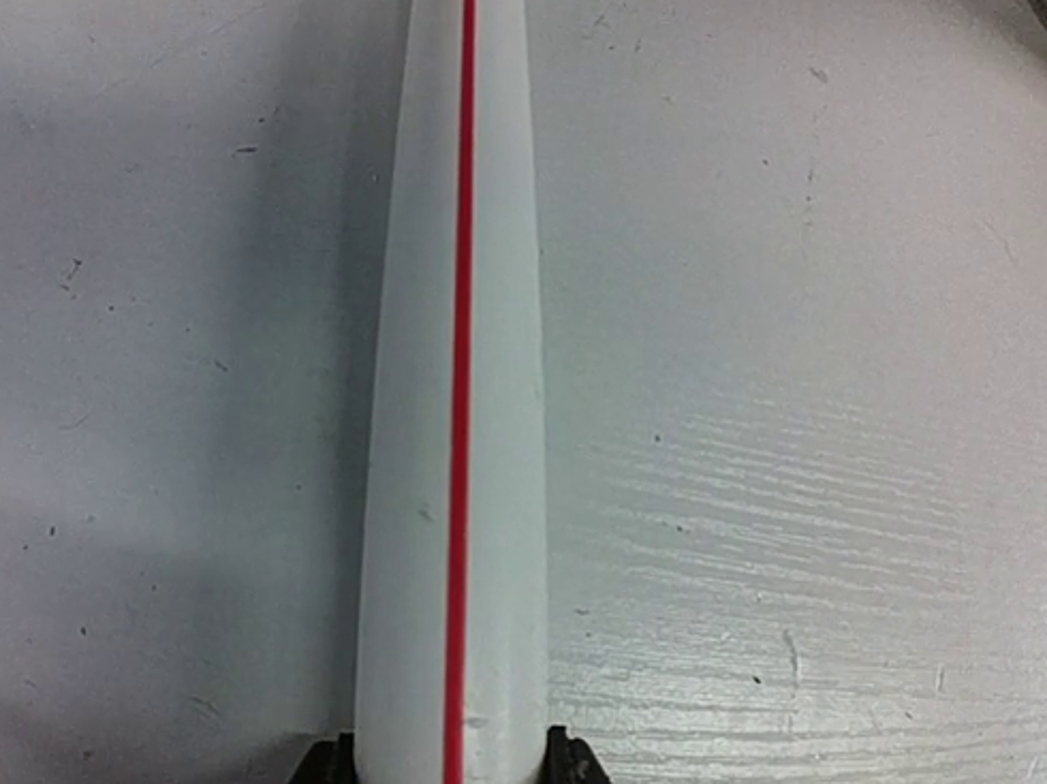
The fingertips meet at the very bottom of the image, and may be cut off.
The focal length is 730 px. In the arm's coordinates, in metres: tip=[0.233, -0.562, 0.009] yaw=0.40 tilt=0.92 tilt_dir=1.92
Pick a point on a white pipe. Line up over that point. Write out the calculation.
White pipe: at (402, 614)
Where the gripper would land: (453, 763)
Error right in the image ~ -0.008 m
Error up in the image ~ 0.021 m
Image right, in the arm's axes = (cos(yaw), sin(yaw)) = (cos(0.40), sin(0.40)) = (0.921, 0.389)
Image up, in the arm's axes = (-sin(yaw), cos(yaw)) = (-0.389, 0.921)
Move = error right * image right + error up * image up = -0.008 * (0.921, 0.389) + 0.021 * (-0.389, 0.921) = (-0.016, 0.016) m
Target = tip + move = (0.233, -0.562) + (-0.016, 0.016) = (0.217, -0.546) m
Distance to move = sqrt((-0.016)**2 + 0.016**2) = 0.023 m
Lined up to begin with (within 0.02 m)? 0.023 >= 0.02, so no
